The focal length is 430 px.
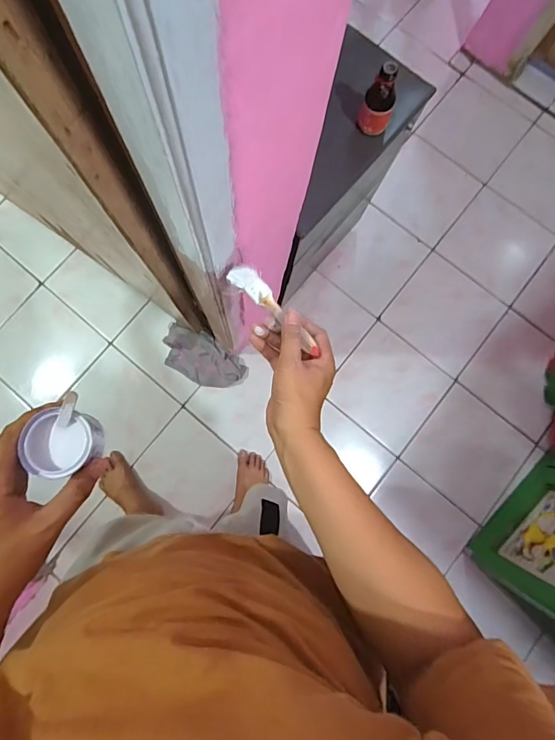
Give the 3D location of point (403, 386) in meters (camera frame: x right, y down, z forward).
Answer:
(0.382, 0.044, 1.366)

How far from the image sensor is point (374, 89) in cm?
69.5

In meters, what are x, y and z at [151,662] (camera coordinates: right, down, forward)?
(-0.083, 0.189, 0.295)

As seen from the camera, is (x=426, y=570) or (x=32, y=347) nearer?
(x=426, y=570)

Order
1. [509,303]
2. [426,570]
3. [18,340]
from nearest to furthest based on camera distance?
[426,570] < [18,340] < [509,303]

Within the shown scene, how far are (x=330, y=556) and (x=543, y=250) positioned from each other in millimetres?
1453

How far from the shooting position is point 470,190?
139.3 centimetres

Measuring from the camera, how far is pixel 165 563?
0.39 metres

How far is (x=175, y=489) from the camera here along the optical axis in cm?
130.3

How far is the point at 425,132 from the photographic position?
1.50 metres

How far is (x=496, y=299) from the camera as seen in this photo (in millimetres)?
1399

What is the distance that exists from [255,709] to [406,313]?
1317 mm

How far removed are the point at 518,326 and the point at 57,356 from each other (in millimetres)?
1444

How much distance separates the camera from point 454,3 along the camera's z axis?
1.50 meters

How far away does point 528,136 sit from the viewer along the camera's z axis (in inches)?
57.49

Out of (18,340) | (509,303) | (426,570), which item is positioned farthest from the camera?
(509,303)

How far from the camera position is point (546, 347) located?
1.39 m

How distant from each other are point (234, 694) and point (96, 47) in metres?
0.39

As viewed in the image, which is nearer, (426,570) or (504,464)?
(426,570)

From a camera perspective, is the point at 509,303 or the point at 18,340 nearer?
the point at 18,340

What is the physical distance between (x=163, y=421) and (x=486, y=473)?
38.36 inches

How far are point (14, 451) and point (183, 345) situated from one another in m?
0.99

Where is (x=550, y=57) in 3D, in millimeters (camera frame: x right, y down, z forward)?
(894, -1029, 1392)
